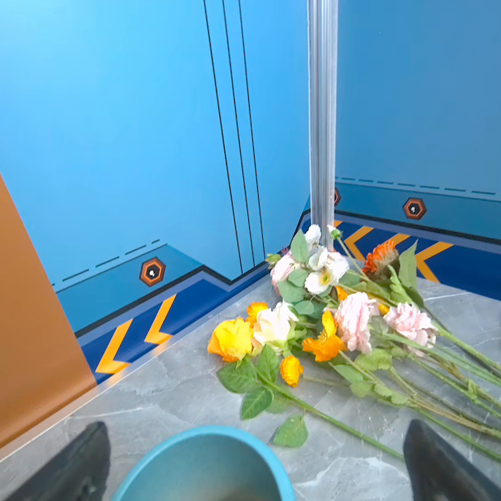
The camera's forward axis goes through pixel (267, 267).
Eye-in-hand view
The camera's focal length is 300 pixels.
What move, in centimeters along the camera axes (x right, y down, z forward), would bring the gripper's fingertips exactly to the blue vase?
(-2.1, 4.4, 4.4)
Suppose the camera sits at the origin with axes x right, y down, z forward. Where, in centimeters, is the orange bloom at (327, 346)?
(8.9, 9.7, 38.5)
